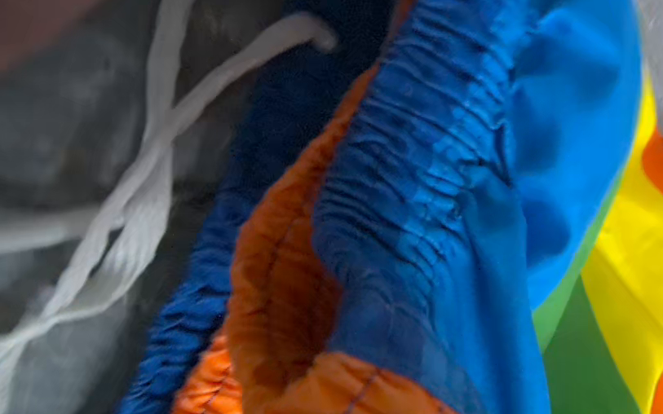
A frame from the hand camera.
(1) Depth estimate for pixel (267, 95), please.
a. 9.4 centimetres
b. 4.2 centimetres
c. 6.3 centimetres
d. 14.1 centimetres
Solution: d
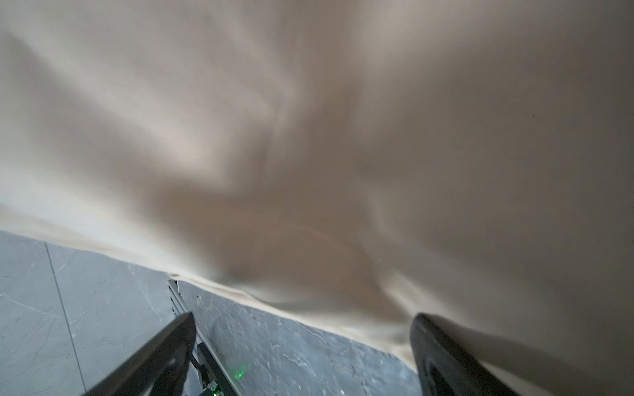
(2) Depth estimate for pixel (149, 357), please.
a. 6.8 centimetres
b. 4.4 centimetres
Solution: a
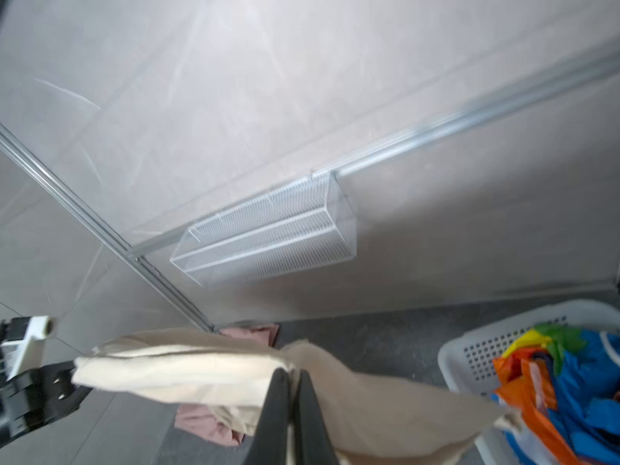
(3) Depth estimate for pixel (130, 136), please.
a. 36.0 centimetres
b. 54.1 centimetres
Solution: b
